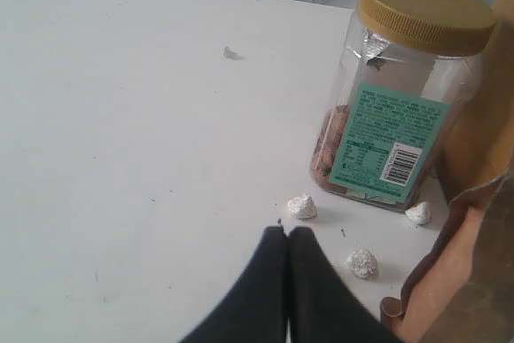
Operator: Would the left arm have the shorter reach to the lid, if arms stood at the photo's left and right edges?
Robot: no
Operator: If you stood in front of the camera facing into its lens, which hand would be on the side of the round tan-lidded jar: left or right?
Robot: left
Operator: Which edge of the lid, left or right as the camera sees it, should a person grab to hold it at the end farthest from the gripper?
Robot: right
